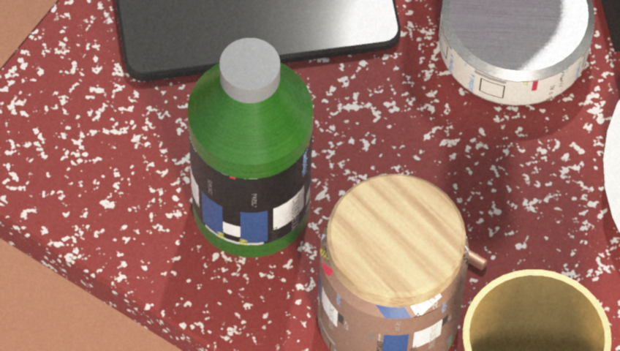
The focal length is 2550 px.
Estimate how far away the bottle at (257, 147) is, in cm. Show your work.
Physical size ≈ 6.3 cm
Endpoints: (189, 147), (311, 147)
Size in pixels = 311 − 189 = 122 px
Distance from the camera = focal length × physical size ÷ size in pixels = 2550 × 6.3 ÷ 122 = 131.7 cm
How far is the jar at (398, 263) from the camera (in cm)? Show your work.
Physical size ≈ 7.4 cm
Endpoints: (319, 260), (467, 266)
Size in pixels = √((467 − 319)² + (266 − 260)²) = 148 px
Distance from the camera = focal length × physical size ÷ size in pixels = 2550 × 7.4 ÷ 148 = 127.5 cm
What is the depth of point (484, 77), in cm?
140.4
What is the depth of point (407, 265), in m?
1.266
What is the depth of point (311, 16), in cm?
144.2
